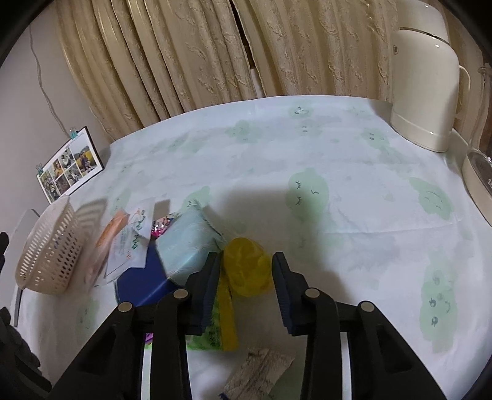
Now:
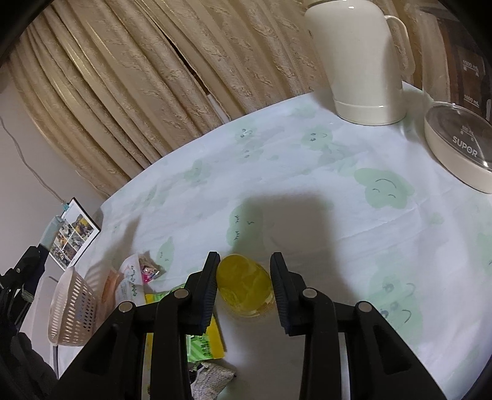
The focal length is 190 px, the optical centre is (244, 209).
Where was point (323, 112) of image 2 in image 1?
[378, 119]
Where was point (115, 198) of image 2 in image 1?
[130, 138]
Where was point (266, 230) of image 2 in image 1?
[333, 203]
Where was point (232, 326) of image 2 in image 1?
hidden
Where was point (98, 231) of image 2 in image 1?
[102, 168]
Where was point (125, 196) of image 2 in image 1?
[144, 138]
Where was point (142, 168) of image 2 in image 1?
[160, 121]
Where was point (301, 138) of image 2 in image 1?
[361, 133]
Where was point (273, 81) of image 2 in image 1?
[320, 77]
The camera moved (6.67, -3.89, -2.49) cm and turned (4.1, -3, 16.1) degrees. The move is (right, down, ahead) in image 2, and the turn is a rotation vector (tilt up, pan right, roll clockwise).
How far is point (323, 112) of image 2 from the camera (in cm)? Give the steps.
Same point in image 1: (378, 119)
Lens distortion: too large to triangulate
Depth ≈ 27.3 cm
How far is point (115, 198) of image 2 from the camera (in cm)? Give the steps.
Same point in image 1: (130, 138)
Lens distortion: too large to triangulate
Depth ≈ 48.7 cm
